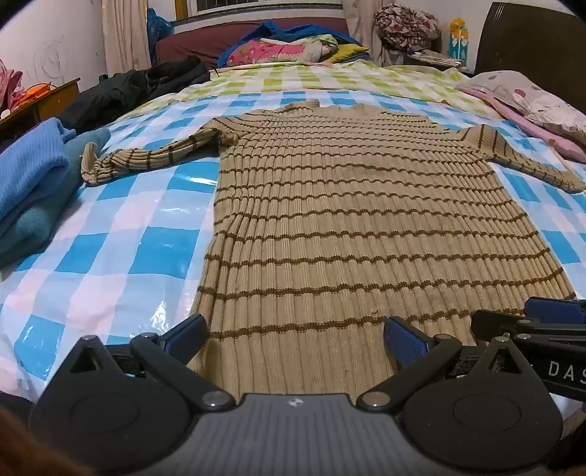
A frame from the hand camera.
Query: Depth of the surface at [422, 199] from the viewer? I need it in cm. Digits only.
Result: 25.0
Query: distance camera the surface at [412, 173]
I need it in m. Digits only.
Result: 0.282
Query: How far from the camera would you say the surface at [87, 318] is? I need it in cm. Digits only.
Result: 16.9
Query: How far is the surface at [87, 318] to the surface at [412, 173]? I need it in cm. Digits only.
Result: 35.2
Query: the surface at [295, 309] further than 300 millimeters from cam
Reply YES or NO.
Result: NO
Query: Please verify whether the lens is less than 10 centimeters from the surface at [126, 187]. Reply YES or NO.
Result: NO
